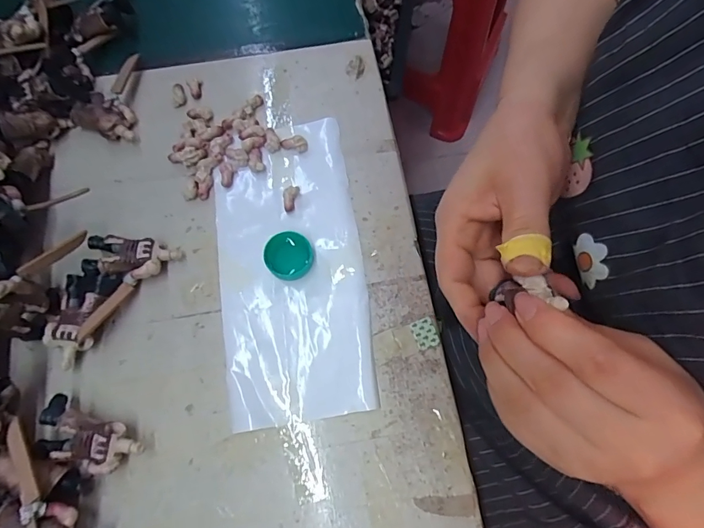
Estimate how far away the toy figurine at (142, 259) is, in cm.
27.9
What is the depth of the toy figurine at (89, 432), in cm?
24.4
